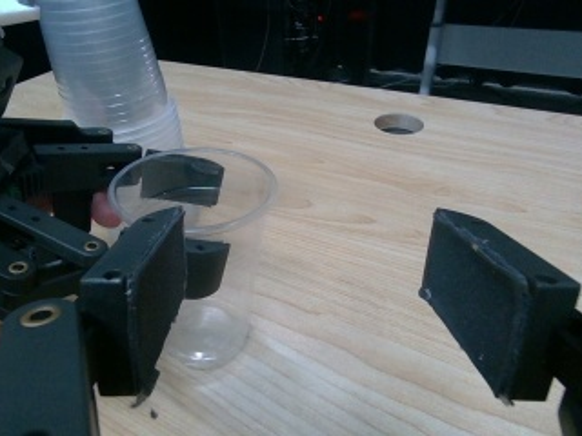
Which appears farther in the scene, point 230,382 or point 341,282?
point 341,282

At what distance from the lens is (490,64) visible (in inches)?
59.51

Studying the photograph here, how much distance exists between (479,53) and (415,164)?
1.409 meters

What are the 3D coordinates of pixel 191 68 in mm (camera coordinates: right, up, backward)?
(-151, 227, -589)

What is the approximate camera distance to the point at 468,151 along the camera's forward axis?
0.368 meters

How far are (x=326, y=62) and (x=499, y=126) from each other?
1.798 metres

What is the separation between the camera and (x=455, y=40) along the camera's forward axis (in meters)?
1.515

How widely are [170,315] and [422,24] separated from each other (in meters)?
2.179

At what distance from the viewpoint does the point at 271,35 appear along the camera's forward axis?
5.012 ft

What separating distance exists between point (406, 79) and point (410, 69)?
0.077 meters

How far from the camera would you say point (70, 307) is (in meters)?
0.067

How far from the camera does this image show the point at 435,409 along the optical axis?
18.7 cm

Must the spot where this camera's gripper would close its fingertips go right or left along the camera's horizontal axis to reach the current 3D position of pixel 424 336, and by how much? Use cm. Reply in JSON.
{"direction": "right", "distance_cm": 7.0}

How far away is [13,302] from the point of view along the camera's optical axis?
0.114 metres

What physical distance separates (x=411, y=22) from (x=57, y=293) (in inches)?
85.66

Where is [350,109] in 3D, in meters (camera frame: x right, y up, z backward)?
(0.065, 0.121, -0.447)

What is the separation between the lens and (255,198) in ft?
0.617

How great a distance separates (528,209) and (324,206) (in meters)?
0.149

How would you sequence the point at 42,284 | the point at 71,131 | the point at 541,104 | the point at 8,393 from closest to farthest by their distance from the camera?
the point at 8,393 < the point at 42,284 < the point at 71,131 < the point at 541,104

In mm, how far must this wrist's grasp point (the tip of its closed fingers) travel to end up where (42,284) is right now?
79

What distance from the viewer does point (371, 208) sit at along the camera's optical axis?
306 mm

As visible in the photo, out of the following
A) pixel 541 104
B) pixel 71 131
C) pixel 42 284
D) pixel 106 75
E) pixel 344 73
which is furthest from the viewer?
pixel 344 73

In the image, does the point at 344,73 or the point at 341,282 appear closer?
the point at 341,282

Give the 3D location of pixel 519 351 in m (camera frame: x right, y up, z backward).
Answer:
(0.037, -0.022, -0.066)

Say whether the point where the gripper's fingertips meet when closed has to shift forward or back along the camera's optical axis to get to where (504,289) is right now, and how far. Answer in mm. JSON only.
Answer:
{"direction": "back", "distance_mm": 45}

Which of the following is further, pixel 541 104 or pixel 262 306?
pixel 541 104

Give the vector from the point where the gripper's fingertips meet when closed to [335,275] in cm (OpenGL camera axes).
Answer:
(2.6, -2.8, -14.1)
